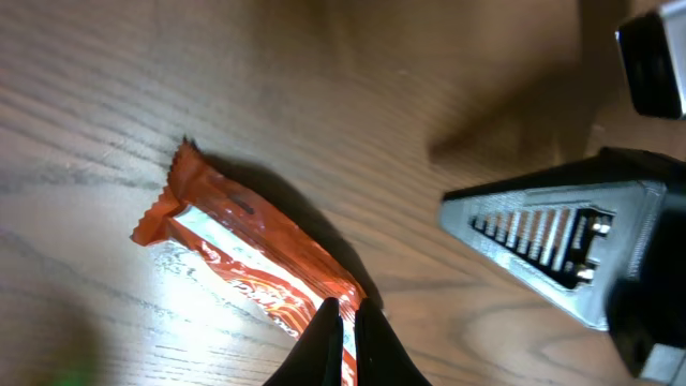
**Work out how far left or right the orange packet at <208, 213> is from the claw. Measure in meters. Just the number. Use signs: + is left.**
0.059

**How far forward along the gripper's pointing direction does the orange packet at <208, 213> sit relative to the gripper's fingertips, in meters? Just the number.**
0.061

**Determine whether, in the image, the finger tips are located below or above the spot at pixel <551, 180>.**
below

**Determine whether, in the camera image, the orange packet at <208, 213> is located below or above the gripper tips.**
above

